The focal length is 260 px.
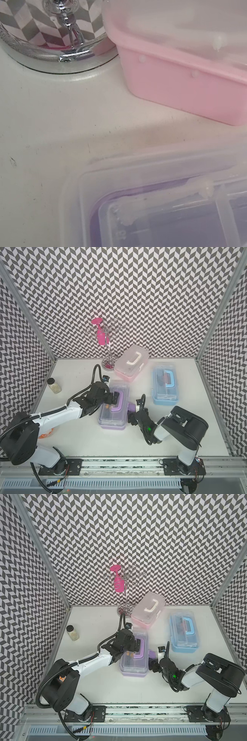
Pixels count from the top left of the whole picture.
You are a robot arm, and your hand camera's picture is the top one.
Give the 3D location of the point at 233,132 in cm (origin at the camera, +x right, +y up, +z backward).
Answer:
(11.7, -0.8, -25.8)

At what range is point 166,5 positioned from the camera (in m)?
0.202

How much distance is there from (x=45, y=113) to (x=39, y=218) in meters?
0.105

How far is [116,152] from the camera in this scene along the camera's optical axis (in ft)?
0.851

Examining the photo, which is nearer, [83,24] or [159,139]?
[159,139]

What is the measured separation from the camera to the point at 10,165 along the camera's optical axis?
0.265 m

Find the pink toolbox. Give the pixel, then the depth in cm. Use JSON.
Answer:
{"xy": [191, 85], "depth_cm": 24.0}

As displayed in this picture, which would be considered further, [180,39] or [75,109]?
[75,109]

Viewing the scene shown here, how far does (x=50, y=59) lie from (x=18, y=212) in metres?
0.155

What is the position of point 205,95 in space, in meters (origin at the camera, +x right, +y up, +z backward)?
(0.079, 0.025, -0.241)

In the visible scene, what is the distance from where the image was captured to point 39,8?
1.139 feet

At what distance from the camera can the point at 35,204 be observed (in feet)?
0.787

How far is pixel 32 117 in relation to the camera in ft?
0.965

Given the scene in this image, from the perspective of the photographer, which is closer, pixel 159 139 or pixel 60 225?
pixel 60 225

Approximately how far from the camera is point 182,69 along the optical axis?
0.228 m

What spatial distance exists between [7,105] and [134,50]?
15.0cm

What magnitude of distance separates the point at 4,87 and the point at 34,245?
0.555 feet

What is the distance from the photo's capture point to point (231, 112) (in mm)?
245
